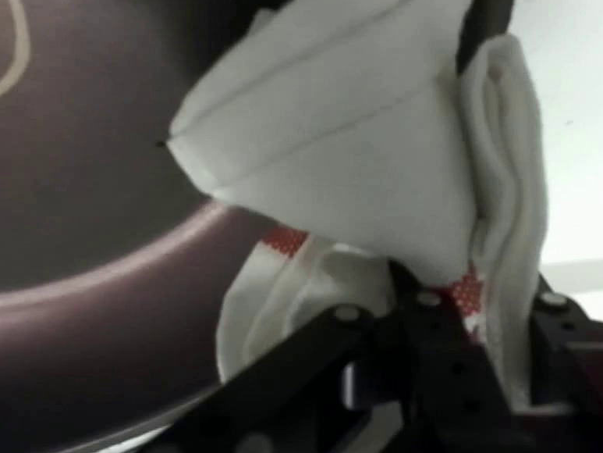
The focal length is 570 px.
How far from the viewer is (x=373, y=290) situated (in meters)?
0.15

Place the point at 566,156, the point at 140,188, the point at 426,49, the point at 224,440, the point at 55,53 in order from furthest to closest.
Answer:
the point at 566,156 → the point at 140,188 → the point at 55,53 → the point at 426,49 → the point at 224,440

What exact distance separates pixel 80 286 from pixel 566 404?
0.19 m

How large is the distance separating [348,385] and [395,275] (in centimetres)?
3.6

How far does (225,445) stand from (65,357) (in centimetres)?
16.6

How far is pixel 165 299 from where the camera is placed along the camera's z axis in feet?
0.78

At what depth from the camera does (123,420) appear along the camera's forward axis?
0.758 ft

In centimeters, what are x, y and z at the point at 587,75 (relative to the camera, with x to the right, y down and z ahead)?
(12.6, -6.7, 24.2)

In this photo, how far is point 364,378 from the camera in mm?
116

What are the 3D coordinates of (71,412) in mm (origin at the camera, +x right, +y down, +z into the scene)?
(-87, 71, 230)

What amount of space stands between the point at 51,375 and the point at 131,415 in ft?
0.11

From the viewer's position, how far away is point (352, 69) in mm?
133

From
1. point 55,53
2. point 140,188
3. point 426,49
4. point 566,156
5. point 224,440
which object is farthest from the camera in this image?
point 566,156

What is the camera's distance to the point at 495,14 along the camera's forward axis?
138 mm

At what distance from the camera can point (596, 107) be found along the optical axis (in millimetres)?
256

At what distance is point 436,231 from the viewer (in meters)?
0.14

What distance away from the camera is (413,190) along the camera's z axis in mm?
136

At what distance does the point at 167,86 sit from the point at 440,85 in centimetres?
9.3

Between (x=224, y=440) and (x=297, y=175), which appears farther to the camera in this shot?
(x=297, y=175)

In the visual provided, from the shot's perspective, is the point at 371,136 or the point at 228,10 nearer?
the point at 371,136

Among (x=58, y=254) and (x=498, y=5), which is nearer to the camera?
(x=498, y=5)

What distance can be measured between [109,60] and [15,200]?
0.199ft

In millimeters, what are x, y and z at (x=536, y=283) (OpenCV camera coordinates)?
(56, 14, 133)
